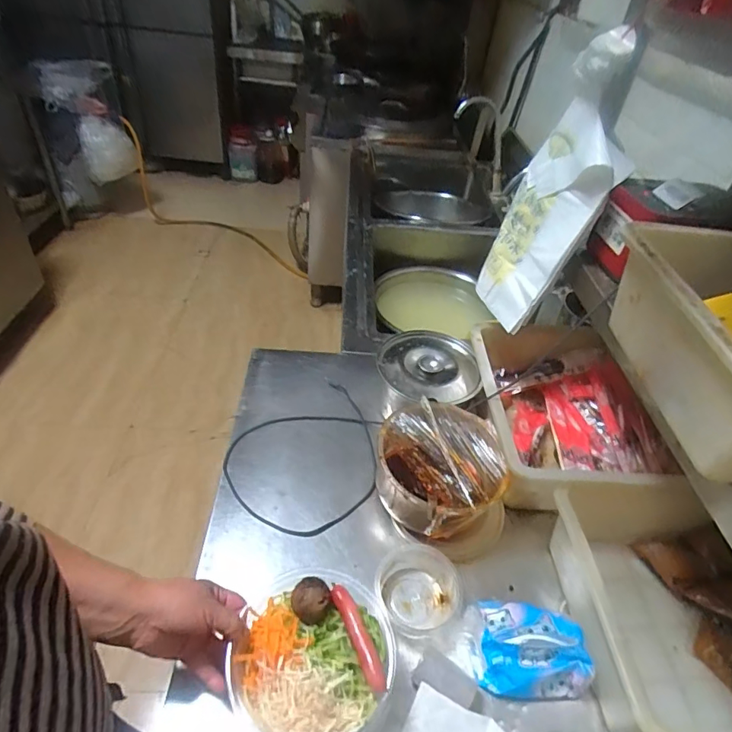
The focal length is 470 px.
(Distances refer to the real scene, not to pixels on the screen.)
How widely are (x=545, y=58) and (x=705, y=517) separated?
5.740ft

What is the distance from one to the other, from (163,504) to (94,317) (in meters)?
1.130

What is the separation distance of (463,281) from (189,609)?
1.194m

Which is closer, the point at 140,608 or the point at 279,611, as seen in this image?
the point at 140,608

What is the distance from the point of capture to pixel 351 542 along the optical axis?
657 mm

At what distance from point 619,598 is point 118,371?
2062mm

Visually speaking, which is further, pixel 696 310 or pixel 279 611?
pixel 279 611

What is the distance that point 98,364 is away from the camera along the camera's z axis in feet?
6.846

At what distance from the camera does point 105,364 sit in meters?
2.100

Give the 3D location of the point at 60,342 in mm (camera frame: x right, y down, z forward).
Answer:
(-1346, -106, 2085)

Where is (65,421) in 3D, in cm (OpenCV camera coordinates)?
(-114.6, 21.1, 180.7)

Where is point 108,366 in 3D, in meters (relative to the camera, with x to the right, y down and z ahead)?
(-1.148, 0.002, 2.109)

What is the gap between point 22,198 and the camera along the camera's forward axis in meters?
2.215

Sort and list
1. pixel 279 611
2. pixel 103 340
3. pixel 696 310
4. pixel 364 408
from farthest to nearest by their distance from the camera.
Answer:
pixel 103 340 > pixel 364 408 > pixel 279 611 > pixel 696 310

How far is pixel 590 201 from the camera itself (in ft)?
2.012

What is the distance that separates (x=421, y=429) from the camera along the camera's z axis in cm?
66.8

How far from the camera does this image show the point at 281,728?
43.4 cm

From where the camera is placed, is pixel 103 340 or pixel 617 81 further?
pixel 103 340

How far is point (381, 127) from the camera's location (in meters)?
1.951

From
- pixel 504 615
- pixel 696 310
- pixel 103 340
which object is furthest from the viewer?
pixel 103 340

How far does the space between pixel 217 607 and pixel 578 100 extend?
29.59 inches

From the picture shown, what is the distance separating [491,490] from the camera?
614mm

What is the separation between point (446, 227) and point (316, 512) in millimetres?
1053
